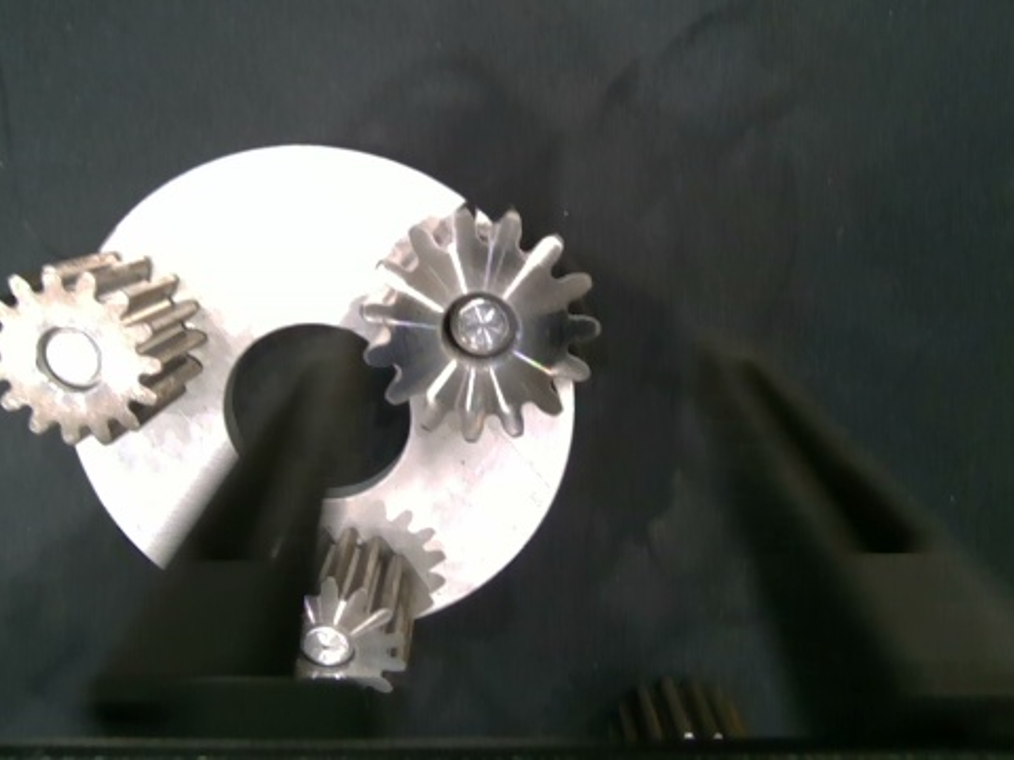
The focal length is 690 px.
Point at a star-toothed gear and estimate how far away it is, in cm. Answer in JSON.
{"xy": [91, 340], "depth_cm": 15.9}
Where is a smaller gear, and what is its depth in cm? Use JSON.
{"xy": [358, 611], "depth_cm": 17.7}
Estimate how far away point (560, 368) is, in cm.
14.2
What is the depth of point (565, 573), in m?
0.204
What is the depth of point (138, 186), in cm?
17.3
